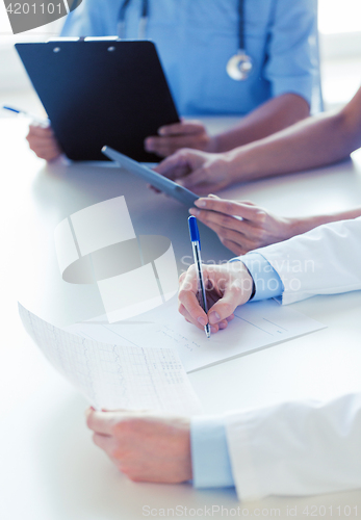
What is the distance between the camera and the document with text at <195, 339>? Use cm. 80.3 cm
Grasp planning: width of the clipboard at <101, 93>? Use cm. 22.3 cm
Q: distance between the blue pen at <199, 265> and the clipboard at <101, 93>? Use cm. 56.1 cm
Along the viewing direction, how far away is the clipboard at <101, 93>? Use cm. 125.6 cm
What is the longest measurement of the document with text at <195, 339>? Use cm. 28.4 cm
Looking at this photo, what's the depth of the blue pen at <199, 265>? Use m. 0.804 m
